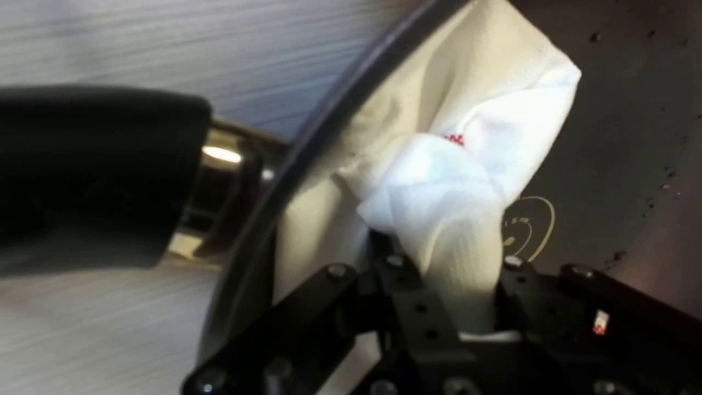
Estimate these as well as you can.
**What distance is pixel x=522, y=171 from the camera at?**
Estimated at 149 mm.

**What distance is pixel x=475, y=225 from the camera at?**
Estimated at 126 mm.

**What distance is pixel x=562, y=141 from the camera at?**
Estimated at 197 mm.

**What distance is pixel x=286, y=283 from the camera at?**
Estimated at 161 mm.

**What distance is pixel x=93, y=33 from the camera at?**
Estimated at 107 mm.

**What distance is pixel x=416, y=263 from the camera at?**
Estimated at 129 mm.

